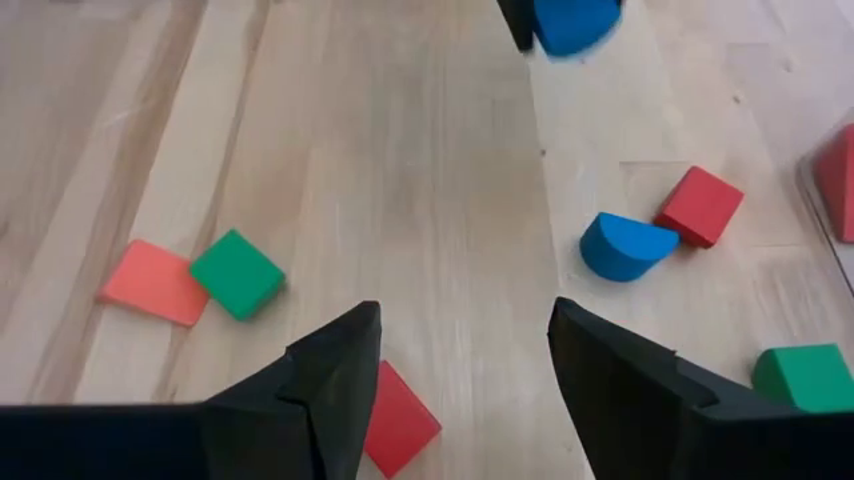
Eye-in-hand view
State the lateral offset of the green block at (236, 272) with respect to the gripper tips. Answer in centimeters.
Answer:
10.3 cm left
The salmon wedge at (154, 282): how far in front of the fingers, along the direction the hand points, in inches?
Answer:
3.5 in
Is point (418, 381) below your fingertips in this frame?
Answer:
yes
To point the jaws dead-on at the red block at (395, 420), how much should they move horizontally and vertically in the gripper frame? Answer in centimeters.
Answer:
2.5 cm left, 7.6 cm down
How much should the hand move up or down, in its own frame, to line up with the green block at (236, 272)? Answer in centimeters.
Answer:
3.0 cm down
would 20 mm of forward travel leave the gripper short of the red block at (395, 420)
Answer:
yes
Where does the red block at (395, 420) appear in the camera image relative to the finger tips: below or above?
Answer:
below
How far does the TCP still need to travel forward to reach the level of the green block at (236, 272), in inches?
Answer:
3.7 in
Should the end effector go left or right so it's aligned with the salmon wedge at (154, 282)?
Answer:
left
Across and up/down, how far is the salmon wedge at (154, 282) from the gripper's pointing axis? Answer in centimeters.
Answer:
14.2 cm left, 3.4 cm down
